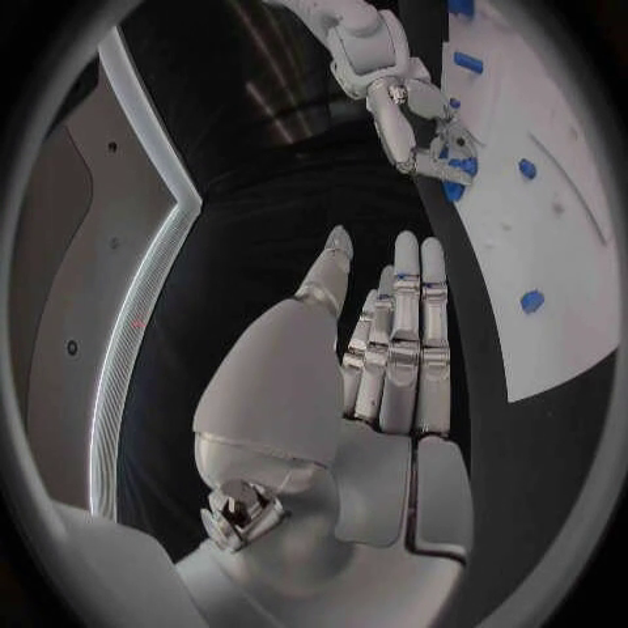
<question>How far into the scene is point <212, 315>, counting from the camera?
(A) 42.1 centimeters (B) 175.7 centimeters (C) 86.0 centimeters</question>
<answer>(C)</answer>
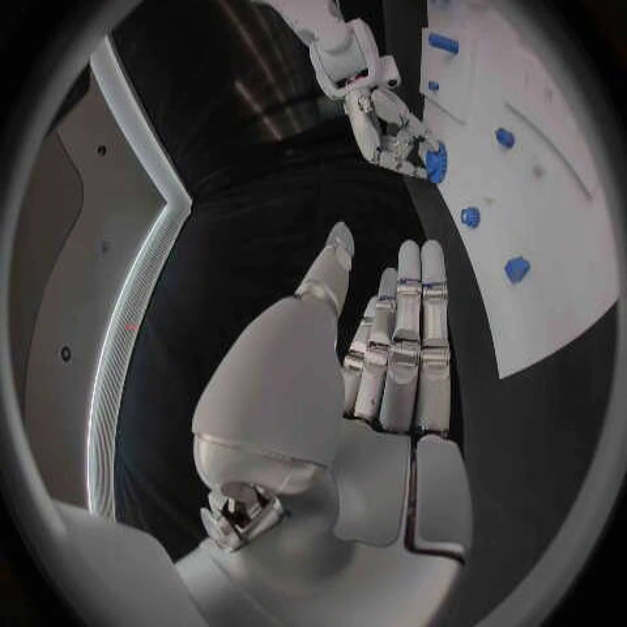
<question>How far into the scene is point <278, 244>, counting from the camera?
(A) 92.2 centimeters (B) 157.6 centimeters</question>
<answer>(A)</answer>
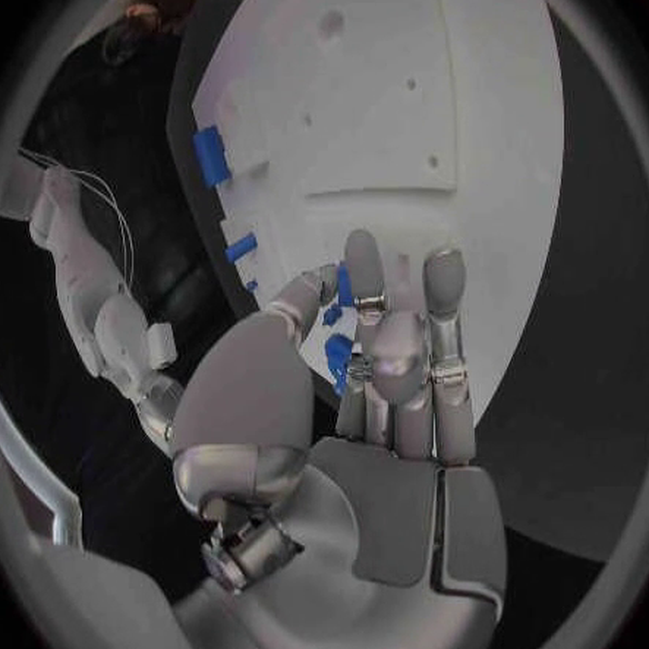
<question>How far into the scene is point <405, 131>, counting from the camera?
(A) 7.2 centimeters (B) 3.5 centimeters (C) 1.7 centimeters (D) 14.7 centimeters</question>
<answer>(A)</answer>
